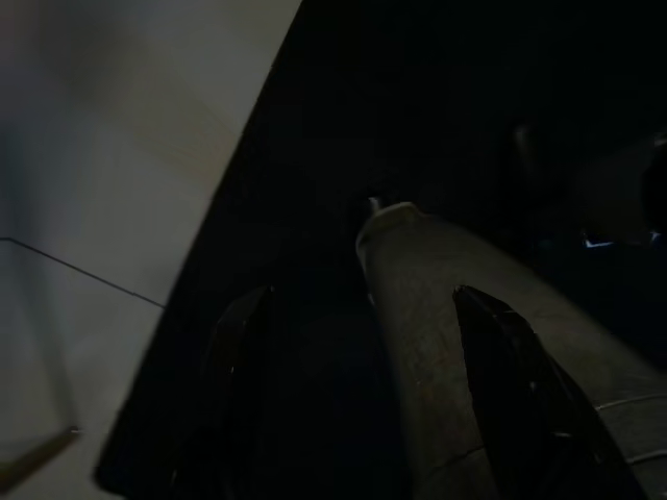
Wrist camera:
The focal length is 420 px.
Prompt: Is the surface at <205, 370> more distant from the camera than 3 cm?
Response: Yes.

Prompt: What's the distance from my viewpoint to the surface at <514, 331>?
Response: 8.3 cm.

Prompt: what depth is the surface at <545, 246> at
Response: 52.2 cm.

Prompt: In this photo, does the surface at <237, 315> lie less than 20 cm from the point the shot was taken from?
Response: Yes.

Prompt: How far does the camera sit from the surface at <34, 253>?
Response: 55.3 cm.

